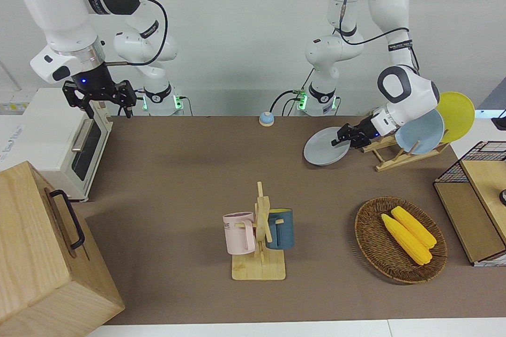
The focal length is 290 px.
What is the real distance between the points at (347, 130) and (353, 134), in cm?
3.6
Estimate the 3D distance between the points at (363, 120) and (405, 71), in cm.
19.4
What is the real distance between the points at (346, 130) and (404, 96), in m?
0.199
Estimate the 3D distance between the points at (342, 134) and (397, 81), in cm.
23.0
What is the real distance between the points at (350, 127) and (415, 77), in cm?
23.6
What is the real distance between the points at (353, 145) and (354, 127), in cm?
8.7
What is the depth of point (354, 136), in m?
1.001
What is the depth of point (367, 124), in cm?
95.6
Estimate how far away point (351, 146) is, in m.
1.062
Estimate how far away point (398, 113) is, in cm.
88.3
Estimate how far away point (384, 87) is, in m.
0.877
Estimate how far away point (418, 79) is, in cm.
84.0
